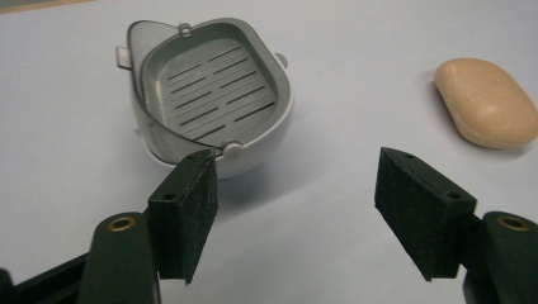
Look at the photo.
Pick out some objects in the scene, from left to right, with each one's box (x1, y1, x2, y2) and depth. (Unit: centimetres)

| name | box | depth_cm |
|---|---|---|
| gray plastic soap dish | [117, 18, 293, 179] | 18.2 |
| orange soap bar | [435, 58, 538, 148] | 18.7 |

